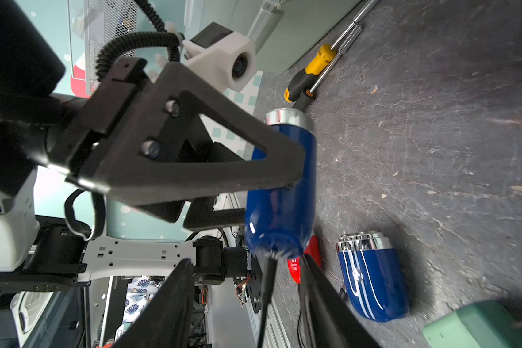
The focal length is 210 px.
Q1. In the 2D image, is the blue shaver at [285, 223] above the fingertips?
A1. Yes.

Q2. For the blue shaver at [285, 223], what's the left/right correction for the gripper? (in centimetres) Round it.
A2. 2 centimetres to the right.

